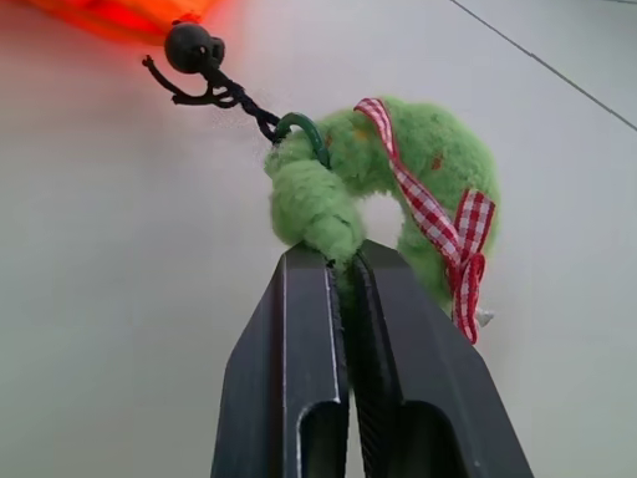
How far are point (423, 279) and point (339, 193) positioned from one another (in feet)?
0.08

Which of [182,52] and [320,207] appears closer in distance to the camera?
[320,207]

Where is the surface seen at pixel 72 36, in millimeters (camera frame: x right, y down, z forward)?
(-100, -83, 192)

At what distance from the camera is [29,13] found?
0.640 feet

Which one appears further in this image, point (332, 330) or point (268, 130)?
point (268, 130)

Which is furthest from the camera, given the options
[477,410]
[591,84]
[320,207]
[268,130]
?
[591,84]

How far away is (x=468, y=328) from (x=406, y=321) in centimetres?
3.9

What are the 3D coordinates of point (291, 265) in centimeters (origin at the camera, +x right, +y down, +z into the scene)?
(-0.4, 0.4, 7.9)

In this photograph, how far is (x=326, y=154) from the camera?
4.51 inches

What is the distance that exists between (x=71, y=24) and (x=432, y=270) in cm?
18.4

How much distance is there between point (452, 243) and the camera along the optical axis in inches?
4.01

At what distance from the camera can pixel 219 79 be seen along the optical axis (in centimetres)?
16.2

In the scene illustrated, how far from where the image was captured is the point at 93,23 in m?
0.19

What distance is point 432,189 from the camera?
111 mm

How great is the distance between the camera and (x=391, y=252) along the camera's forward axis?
8.9 cm

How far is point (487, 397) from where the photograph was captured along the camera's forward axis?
0.06 meters

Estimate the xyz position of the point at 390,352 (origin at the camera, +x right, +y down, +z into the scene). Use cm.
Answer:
(0.9, 1.5, 6.5)

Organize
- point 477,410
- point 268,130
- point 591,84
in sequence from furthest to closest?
point 591,84
point 268,130
point 477,410

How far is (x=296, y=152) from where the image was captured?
11.3 centimetres

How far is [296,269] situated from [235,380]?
0.02 m

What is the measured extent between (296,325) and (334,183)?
0.138ft
